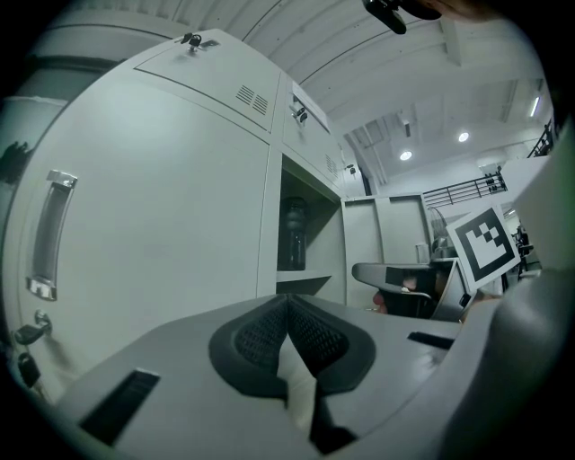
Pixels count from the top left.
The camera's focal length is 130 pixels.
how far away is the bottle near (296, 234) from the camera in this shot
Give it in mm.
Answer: About 336 mm.
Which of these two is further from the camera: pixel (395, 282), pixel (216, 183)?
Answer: Pixel (216, 183).
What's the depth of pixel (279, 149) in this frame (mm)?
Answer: About 232 mm.
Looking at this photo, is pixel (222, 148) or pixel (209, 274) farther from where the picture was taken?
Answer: Pixel (222, 148).
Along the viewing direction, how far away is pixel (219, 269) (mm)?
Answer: About 128 mm.
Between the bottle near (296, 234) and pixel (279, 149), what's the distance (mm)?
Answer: About 197 mm.
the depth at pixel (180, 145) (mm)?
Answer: About 112 mm.
